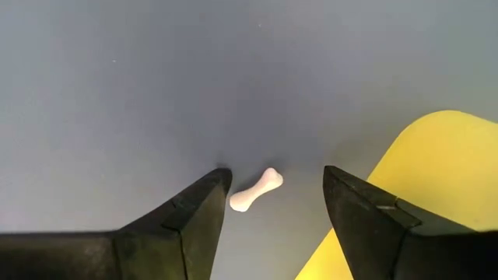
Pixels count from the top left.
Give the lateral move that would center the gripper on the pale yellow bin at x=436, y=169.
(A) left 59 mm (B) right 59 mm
(B) right 59 mm
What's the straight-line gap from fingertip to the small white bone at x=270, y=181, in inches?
0.3 in
